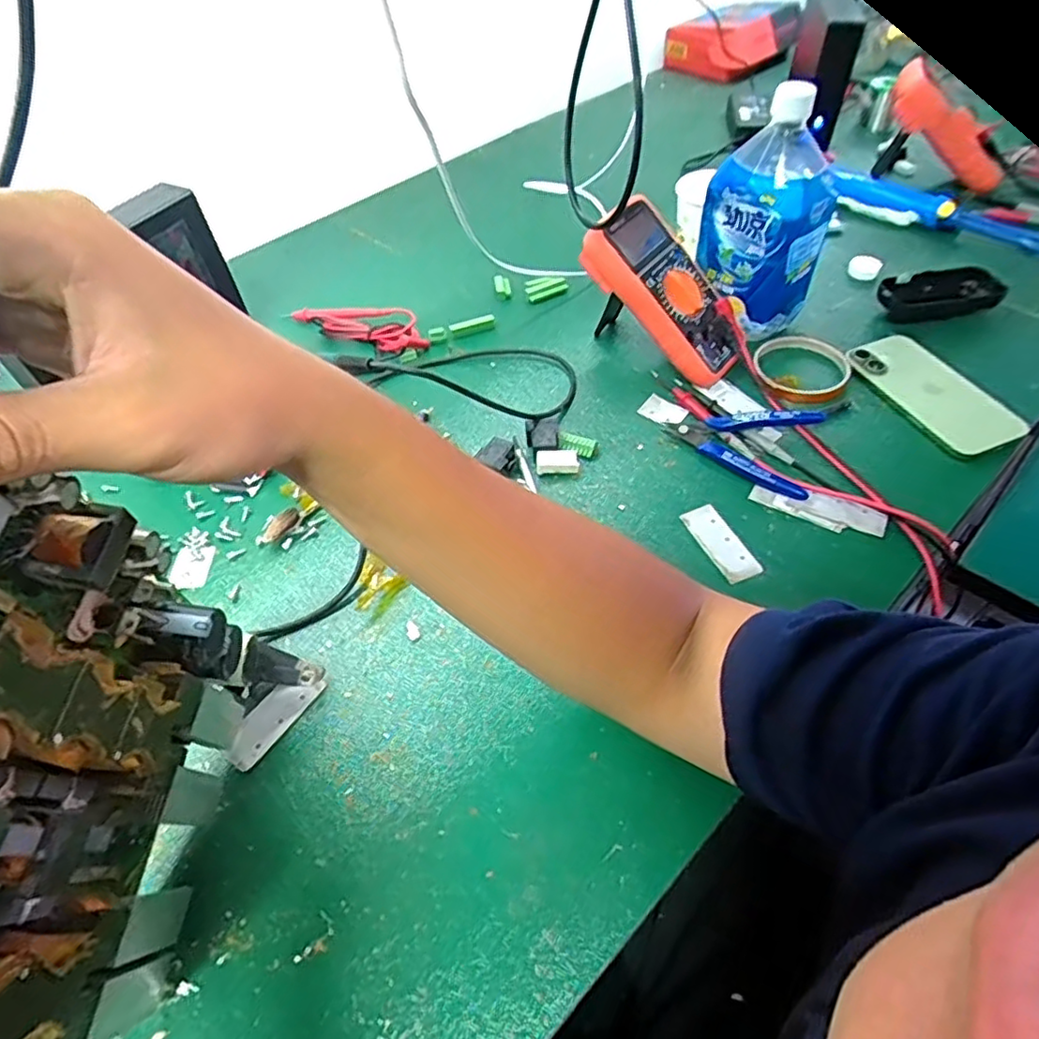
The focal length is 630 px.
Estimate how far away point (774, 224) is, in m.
0.51
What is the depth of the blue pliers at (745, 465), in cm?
50.9
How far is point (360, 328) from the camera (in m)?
0.65
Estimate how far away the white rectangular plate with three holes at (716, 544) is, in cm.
46.7
